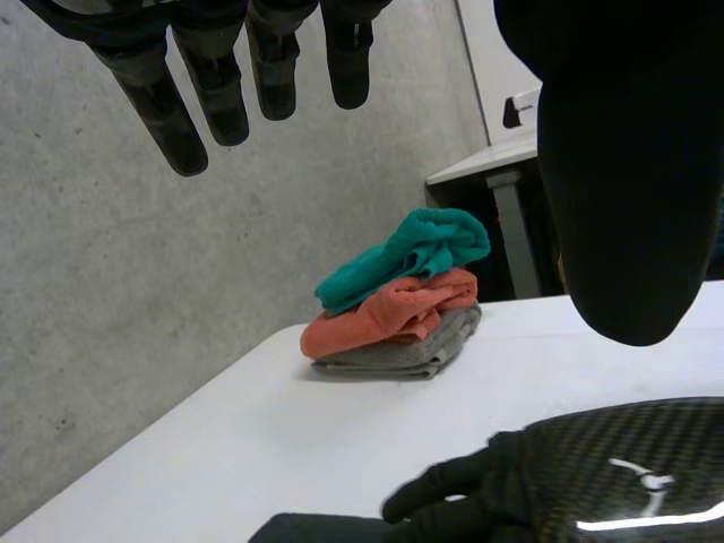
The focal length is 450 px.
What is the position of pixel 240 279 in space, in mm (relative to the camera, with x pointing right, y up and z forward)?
(-242, -9, 877)

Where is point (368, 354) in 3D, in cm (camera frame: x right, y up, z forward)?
(0.6, -10.2, 57.0)

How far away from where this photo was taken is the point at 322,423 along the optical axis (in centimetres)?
52.0

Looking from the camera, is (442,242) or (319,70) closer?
(442,242)

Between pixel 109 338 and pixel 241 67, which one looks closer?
pixel 109 338

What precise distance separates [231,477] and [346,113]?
1080mm

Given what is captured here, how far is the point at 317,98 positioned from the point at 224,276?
596mm

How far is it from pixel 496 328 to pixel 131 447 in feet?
1.782

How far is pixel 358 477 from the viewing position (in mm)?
410

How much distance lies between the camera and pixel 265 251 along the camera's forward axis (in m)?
0.946

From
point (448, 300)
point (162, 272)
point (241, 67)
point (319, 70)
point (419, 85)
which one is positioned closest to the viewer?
point (448, 300)

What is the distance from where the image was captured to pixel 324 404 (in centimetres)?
56.4

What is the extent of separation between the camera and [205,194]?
0.828 metres

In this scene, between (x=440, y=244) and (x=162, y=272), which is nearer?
(x=440, y=244)

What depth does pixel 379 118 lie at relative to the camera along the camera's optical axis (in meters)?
1.469

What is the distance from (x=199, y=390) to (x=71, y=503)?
0.248 m

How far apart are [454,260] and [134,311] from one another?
1.607 ft

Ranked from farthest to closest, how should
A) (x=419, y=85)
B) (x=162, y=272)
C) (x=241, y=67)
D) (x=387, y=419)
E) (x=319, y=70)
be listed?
(x=419, y=85) > (x=319, y=70) > (x=241, y=67) > (x=162, y=272) > (x=387, y=419)

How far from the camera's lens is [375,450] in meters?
0.441

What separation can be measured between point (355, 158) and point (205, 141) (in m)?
0.551

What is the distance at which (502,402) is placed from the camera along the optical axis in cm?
45.6

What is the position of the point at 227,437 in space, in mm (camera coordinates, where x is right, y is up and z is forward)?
(-171, -205, 561)

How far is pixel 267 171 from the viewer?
980 mm
